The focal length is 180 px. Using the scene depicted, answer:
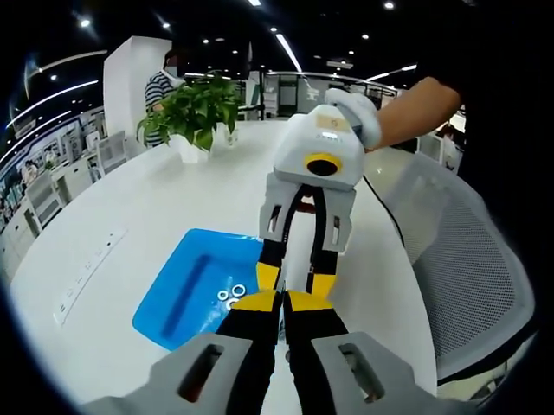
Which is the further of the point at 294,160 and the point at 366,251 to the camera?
the point at 366,251

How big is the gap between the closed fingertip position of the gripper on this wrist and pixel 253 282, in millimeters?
132

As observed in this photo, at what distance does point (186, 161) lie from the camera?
0.625 metres

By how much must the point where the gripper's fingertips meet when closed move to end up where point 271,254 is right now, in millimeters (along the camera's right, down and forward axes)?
(-12, -17, 46)

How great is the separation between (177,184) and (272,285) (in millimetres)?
469

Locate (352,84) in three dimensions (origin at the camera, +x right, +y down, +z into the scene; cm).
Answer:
(227.9, -395.7, 450.5)

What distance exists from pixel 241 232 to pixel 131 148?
2.767m

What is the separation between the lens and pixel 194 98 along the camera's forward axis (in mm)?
455

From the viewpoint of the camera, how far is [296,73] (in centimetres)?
474.7

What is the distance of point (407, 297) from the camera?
19.8 centimetres

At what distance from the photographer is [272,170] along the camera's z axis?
1.836 feet

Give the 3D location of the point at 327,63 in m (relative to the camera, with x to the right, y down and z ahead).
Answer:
(1.346, -4.196, 3.928)

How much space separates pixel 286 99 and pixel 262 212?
6344 mm

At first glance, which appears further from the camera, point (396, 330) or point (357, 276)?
point (357, 276)

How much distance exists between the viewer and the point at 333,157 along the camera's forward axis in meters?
0.118

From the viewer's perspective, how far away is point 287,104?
17.816ft

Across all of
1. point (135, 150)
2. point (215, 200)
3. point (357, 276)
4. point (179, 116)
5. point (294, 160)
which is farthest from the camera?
point (135, 150)

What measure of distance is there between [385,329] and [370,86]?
639.2cm

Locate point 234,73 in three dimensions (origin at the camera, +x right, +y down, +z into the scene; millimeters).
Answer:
(-1312, -3777, 3984)

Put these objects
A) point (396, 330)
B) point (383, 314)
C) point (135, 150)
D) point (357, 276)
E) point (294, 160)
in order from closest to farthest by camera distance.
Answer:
1. point (294, 160)
2. point (396, 330)
3. point (383, 314)
4. point (357, 276)
5. point (135, 150)

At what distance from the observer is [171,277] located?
192 mm

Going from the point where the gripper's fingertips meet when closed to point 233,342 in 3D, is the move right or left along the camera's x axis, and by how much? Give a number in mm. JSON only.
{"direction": "left", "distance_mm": 21}

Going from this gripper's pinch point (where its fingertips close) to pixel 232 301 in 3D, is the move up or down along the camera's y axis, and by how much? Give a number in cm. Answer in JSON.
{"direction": "down", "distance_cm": 5.8}

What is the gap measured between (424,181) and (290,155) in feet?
1.236

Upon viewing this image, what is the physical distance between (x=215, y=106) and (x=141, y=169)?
1.447 feet

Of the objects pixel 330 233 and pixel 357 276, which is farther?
pixel 357 276

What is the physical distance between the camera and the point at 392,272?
0.790 feet
